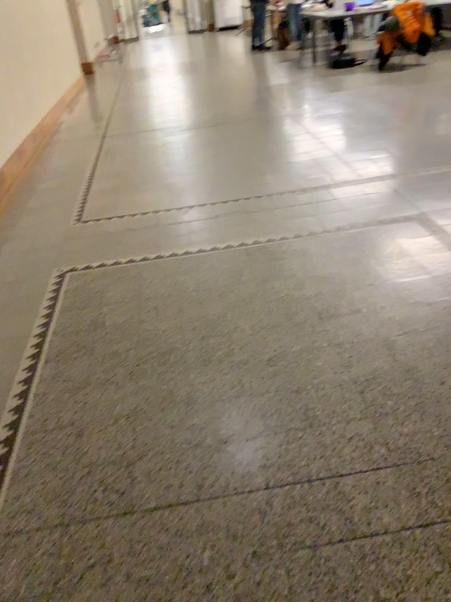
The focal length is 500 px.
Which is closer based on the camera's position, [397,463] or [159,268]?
[397,463]

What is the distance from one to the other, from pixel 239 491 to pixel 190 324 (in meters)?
0.92

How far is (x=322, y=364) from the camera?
1940 millimetres

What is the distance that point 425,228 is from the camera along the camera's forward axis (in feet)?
9.32

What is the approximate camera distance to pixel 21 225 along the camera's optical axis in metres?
3.52

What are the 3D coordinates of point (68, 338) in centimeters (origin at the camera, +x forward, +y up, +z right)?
(226, -20, -71)

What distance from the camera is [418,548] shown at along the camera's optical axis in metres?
1.29

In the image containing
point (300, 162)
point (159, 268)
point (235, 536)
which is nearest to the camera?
point (235, 536)

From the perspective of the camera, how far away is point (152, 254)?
2.91 m

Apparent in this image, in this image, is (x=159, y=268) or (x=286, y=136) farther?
(x=286, y=136)

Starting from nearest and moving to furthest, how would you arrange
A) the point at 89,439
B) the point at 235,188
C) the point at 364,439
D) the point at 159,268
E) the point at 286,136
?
the point at 364,439, the point at 89,439, the point at 159,268, the point at 235,188, the point at 286,136

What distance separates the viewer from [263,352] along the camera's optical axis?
2041 millimetres

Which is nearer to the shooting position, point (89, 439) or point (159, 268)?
point (89, 439)

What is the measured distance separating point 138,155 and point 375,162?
2.18m

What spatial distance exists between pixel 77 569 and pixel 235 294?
140 centimetres

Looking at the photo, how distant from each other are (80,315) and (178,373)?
711mm

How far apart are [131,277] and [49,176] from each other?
7.40ft

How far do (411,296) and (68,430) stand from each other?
157 cm

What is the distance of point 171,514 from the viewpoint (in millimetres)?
1442

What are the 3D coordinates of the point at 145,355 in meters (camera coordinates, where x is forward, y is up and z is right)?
(2.10, -0.26, -0.33)

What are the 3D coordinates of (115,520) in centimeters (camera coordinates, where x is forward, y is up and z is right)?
(145, -65, -32)

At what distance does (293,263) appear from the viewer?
264 centimetres

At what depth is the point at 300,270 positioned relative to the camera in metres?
2.57
